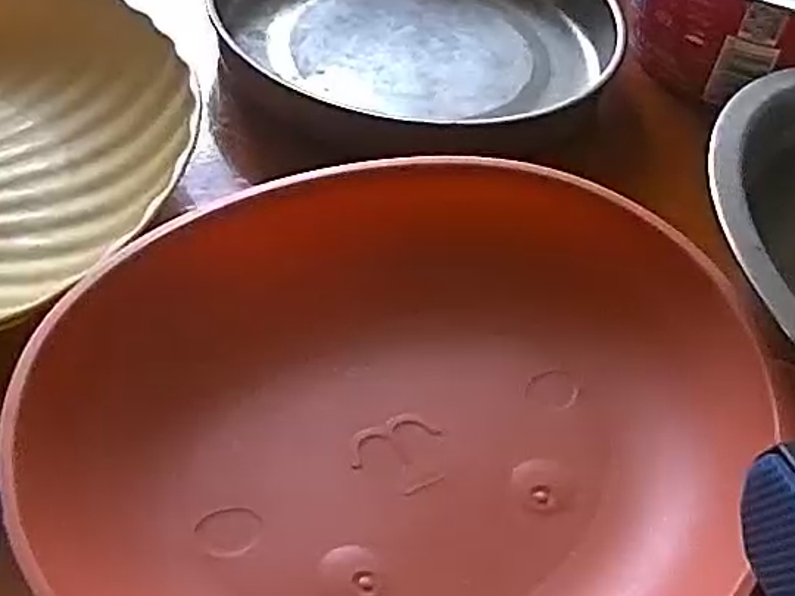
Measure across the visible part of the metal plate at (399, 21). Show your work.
Actual size ≈ 13.8 cm
Edges: (215, 24), (622, 24)
Size in the image = 622 − 215 = 407 px
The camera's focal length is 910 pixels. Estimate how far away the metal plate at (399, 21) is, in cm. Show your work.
Depth = focal length × actual size ÷ size in the image = 910 × 13.8 ÷ 407 = 30.9 cm
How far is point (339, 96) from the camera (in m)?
0.278
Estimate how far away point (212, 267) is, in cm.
19.5
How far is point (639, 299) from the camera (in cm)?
20.4
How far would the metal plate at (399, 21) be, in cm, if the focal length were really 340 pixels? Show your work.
Depth = focal length × actual size ÷ size in the image = 340 × 13.8 ÷ 407 = 11.5 cm
